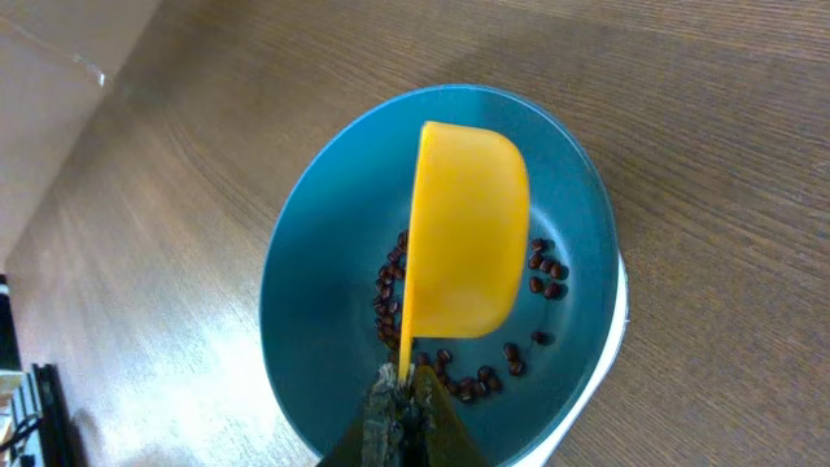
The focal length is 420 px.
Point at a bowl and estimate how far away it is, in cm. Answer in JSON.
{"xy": [344, 215], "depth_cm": 24.6}
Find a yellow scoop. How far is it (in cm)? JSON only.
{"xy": [471, 195], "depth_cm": 9.9}
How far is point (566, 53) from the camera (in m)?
0.285
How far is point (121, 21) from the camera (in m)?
0.714
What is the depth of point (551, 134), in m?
0.162
